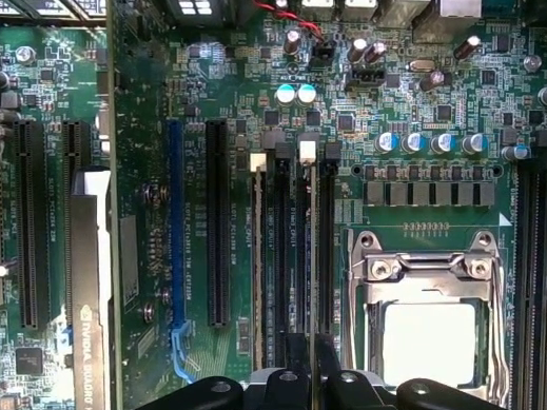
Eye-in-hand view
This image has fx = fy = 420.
Query: How far into the scene is the spot at pixel (34,44), counting from the camera? Tell me briefly.
Result: 0.185 m.
Query: i need the depth for the spot at pixel (428,57)
Tell me briefly.
Result: Depth: 0.190 m.
Query: The motherboard at (437,99) is how far from the camera? Tell me briefly.
Result: I'd estimate 0.191 m.
Query: The spot at pixel (468,345) is how far from the camera? Tell me briefly.
Result: Its depth is about 0.186 m.
Query: how far away is the spot at pixel (150,213) from the spot at pixel (34,44)
Tell me briefly.
Result: Roughly 0.103 m.
